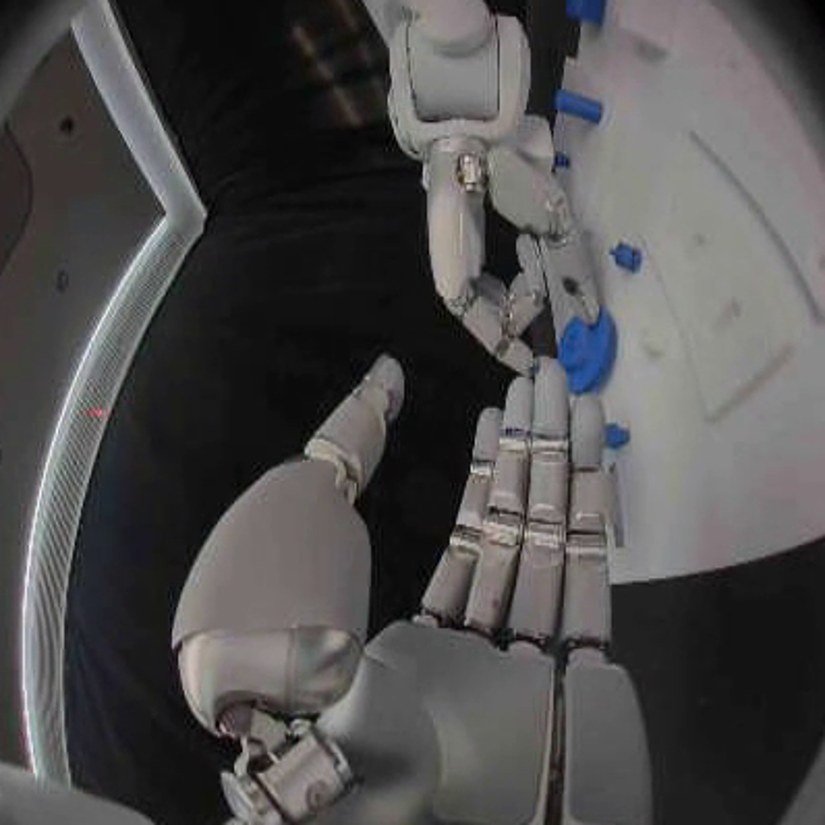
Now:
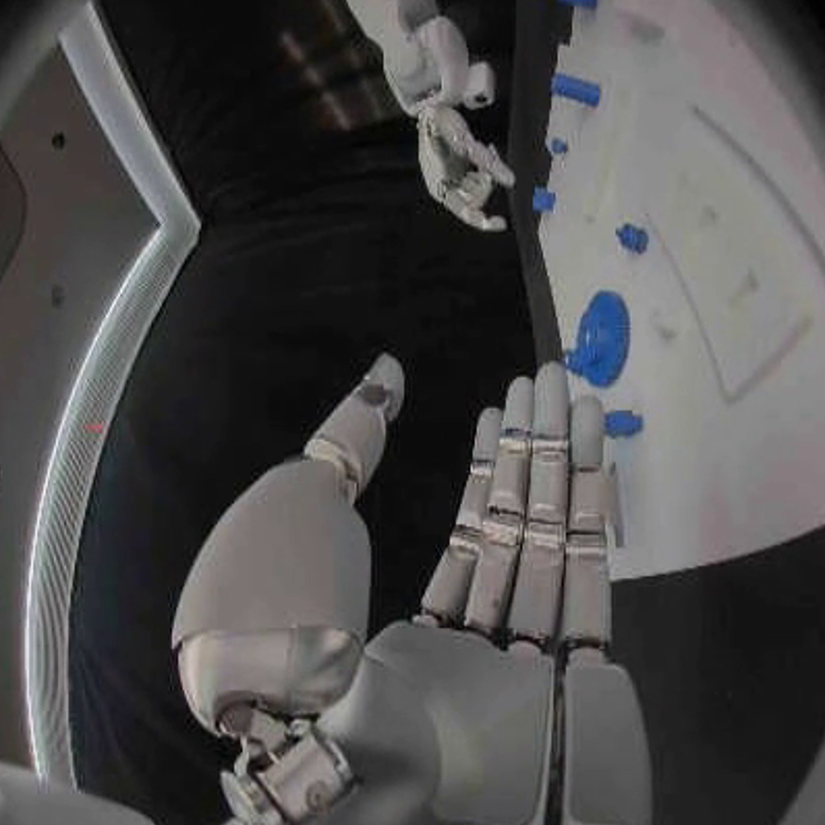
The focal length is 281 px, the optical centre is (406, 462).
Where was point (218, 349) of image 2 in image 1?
[220, 341]
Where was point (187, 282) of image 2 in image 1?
[190, 273]
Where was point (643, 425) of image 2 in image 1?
[630, 438]
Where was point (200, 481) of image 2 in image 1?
[198, 473]
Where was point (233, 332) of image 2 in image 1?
[234, 326]
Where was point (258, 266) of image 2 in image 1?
[261, 260]
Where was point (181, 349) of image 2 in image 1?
[182, 340]
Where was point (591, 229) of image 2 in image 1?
[588, 245]
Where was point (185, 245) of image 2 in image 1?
[190, 235]
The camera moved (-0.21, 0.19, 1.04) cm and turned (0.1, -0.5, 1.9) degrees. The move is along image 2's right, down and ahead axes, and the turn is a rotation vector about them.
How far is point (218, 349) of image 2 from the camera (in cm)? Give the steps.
Same point in image 1: (220, 341)
Lens distortion: too large to triangulate
Estimated depth ≈ 96.0 cm
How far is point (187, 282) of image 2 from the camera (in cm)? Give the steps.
Same point in image 1: (190, 273)
Lens distortion: too large to triangulate
Estimated depth ≈ 120.0 cm
